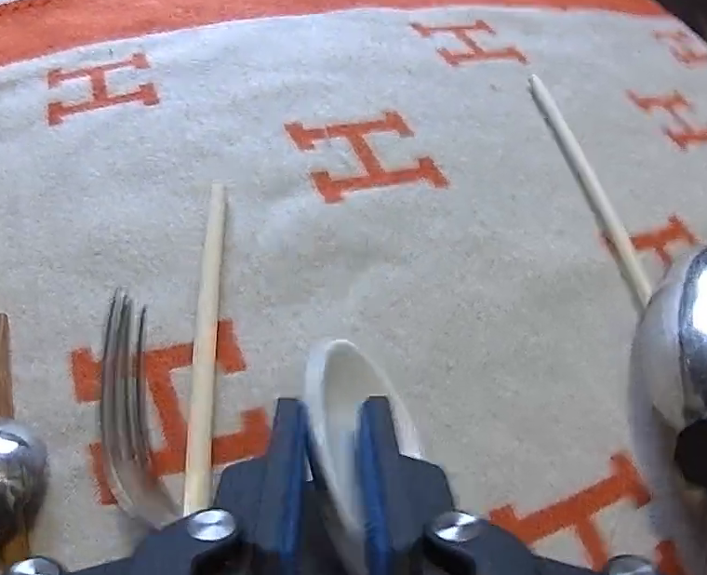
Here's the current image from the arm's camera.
Query: How far is the surface at x=27, y=323 to the surface at x=238, y=22? Reply in plain English.
Result: Straight-line distance, the surface at x=27, y=323 to the surface at x=238, y=22: 17.9 centimeters.
Query: How far is the surface at x=88, y=145 to the surface at x=365, y=343? Reply in plain English.
Result: Straight-line distance, the surface at x=88, y=145 to the surface at x=365, y=343: 12.7 centimeters.
Query: How far is the surface at x=399, y=204 to the surface at x=243, y=562? Reply in plain English.
Result: Straight-line distance, the surface at x=399, y=204 to the surface at x=243, y=562: 13.6 centimeters.
